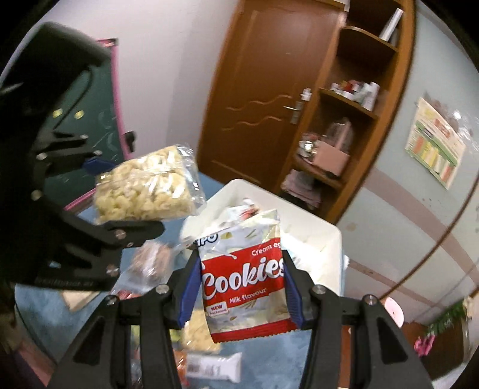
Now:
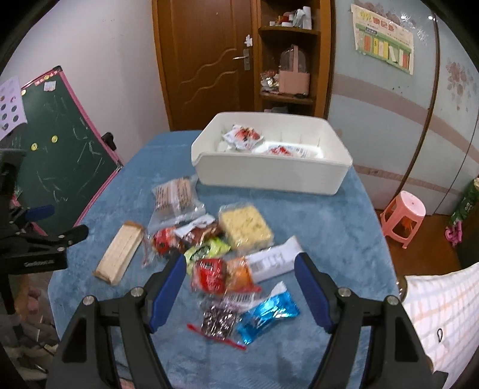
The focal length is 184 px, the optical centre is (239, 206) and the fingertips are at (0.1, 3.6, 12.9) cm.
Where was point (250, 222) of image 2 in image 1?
[205, 329]
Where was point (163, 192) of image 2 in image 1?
[141, 253]
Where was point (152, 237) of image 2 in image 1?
[117, 291]
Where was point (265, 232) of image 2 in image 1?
[214, 344]
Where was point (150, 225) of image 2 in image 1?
[119, 280]
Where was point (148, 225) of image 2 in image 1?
[118, 279]
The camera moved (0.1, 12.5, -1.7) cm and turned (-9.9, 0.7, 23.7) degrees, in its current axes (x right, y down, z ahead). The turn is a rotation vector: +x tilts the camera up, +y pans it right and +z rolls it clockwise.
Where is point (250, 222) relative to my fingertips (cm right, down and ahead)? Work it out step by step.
Same point in image 1: (205, 329)
Lens distortion: too large to triangulate
Depth by eye: about 27.4 cm
Right of the camera = (x - centre x) * depth / focal length = (250 - 239) * 27.4 / 184 = 1.6 cm
Down from the camera = (y - centre y) * depth / focal length = (222 - 206) * 27.4 / 184 = 2.4 cm
From the fingertips = (right, down, depth) - fingertips = (1.6, 2.4, 27.4) - (0.1, 3.6, 12.9) = (1.5, -1.2, 14.5) cm
Would closing now pinch that exact spot? no
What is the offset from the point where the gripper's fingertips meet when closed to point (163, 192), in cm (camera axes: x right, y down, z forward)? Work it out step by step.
Same point in image 1: (141, 253)
Lens distortion: too large to triangulate
Depth by eye: about 32.1 cm
Right of the camera: about -14.3 cm
Down from the camera: about -2.6 cm
From the fingertips = (right, down, depth) - fingertips = (-14.3, -2.6, 32.1) - (0.1, 3.6, 12.9) = (-14.4, -6.2, 19.2) cm
Would closing now pinch that exact spot? no
